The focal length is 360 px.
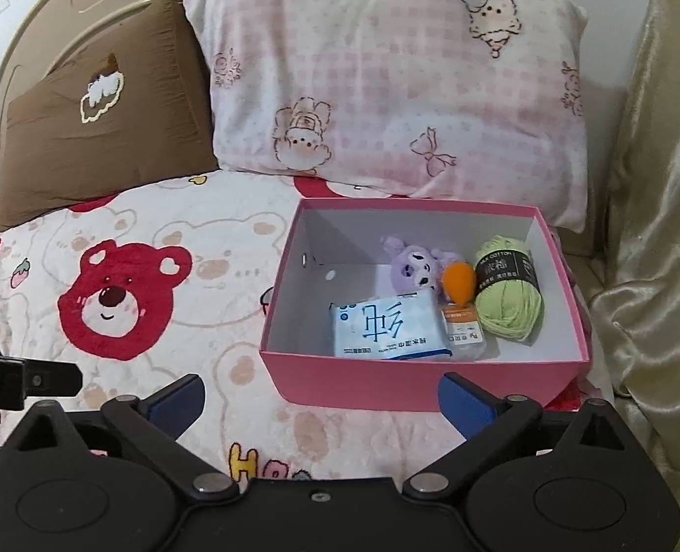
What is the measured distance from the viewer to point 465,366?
10.56 inches

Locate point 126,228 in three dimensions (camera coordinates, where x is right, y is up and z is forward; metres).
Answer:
(-0.376, 0.088, 0.569)

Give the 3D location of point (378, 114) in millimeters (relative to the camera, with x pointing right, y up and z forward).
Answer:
(60, 245, 519)

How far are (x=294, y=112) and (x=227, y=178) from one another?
17.4 cm

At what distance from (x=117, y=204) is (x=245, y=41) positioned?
1.280 ft

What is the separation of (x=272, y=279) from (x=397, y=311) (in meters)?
0.188

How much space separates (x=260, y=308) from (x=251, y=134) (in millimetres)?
316

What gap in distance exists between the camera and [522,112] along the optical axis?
0.440 m

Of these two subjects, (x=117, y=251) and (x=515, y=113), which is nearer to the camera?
(x=515, y=113)

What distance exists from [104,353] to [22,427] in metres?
0.426

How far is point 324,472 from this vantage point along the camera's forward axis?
31.1 centimetres

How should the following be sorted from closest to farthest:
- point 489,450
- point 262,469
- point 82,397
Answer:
point 489,450 < point 262,469 < point 82,397

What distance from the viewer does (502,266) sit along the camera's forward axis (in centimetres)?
37.2

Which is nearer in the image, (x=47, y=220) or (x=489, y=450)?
(x=489, y=450)

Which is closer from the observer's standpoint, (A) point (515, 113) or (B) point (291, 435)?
(B) point (291, 435)

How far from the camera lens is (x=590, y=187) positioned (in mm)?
673

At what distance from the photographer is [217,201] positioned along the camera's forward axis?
59.2cm

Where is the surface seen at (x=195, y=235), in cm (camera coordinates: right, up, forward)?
(-22.5, 6.5, 54.3)

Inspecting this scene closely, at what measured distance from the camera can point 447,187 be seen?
0.526 meters

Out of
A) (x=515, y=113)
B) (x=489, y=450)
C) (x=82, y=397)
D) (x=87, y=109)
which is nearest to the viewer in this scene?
(x=489, y=450)

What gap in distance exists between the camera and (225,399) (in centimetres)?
36.7

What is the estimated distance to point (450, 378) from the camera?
12.0 centimetres

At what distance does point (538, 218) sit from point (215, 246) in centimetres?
44.3
